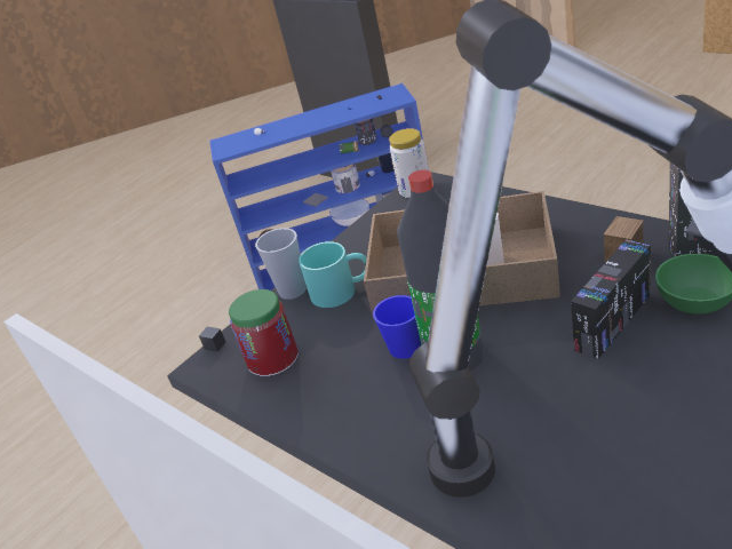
[request] What depth does the camera see the bowl near x=697, y=283 at (m)? Format: JSON
[reply] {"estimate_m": 1.17}
[request] Work out how far pixel x=319, y=283 is from the camera's viewpoint. Use m. Format: JSON
[reply] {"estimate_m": 1.30}
[request] How far off is the jar near x=263, y=332 from whoever took this picture (m)? Format: JSON
[reply] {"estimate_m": 1.16}
